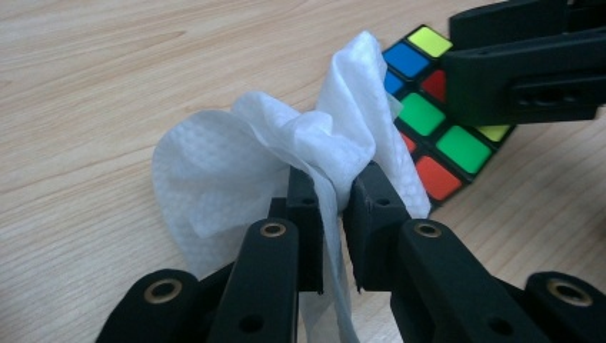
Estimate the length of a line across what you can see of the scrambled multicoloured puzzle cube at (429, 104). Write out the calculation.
Real span ≈ 5.7 cm
Edges: (388, 48), (478, 172)
Span in the image = √((478 − 388)² + (172 − 48)²) = 153 px
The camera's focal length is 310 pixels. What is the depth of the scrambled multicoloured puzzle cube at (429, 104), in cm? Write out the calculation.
Depth = focal length × real span / span in the image = 310 × 5.7 / 153 = 11.5 cm
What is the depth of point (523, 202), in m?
0.164
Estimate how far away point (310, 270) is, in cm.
7.7
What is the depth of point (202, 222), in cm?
10.4
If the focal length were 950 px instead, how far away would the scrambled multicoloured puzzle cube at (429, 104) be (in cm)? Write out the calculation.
Depth = focal length × real span / span in the image = 950 × 5.7 / 153 = 35.4 cm
